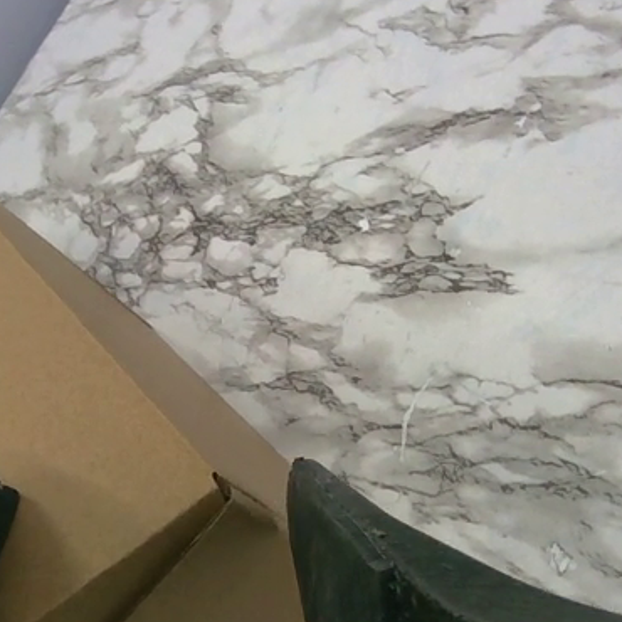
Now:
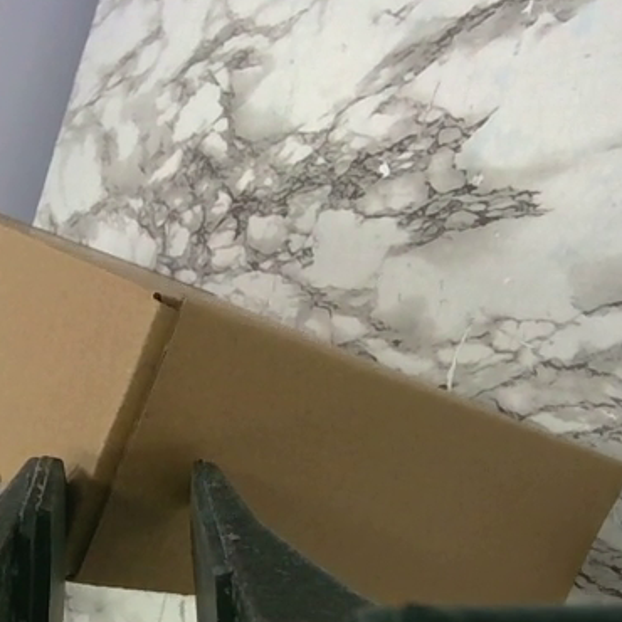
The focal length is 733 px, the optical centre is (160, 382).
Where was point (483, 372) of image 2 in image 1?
[440, 419]
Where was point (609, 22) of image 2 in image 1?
[592, 151]
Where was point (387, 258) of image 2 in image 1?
[356, 302]
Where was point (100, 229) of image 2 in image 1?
[32, 215]
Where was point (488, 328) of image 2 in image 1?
[450, 381]
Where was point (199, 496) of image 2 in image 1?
on the gripper
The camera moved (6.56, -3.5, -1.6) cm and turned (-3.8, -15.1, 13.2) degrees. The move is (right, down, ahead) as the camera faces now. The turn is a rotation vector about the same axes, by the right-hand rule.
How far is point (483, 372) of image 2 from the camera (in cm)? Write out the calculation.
Match in image 1: (440, 419)
Lens distortion: small
With the camera's turn undone = (440, 419) rotated by (3.8, 15.1, -13.2) degrees = (687, 273)
Parallax in x = 687 - 483 = 204 px
Pixels from centre = 687 - 160 = 527 px
Depth = (focal length · move right - pixels from centre · move ahead) / parallax = (733 · 6.56 - 527 · (-1.6)) / 204 = (4808.48 - (-843.2)) / 204 = 5651.68 / 204 = 27.7 cm
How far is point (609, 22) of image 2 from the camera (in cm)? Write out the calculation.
Match in image 1: (592, 151)
Lens distortion: too large to triangulate
Estimated depth ≈ 26.2 cm
